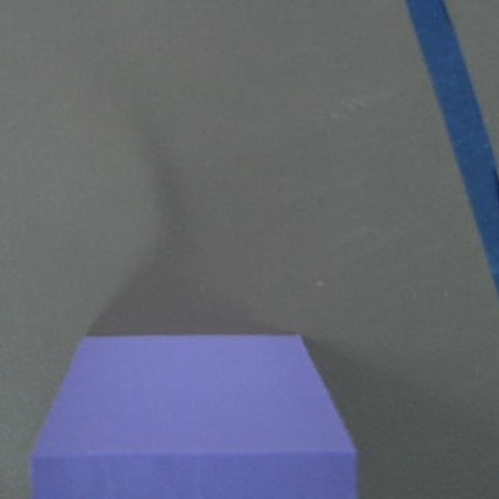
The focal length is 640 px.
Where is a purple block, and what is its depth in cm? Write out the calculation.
Pixel: (176, 416)
Edge pixels: (49, 417), (338, 417)
Span in pixels = 338 - 49 = 289 px
Real span: about 5.7 cm
Distance = focal length * real span / span in pixels = 640 * 5.7 / 289 = 12.6 cm
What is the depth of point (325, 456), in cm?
11.4
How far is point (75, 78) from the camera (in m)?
0.17
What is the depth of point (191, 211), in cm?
17.7
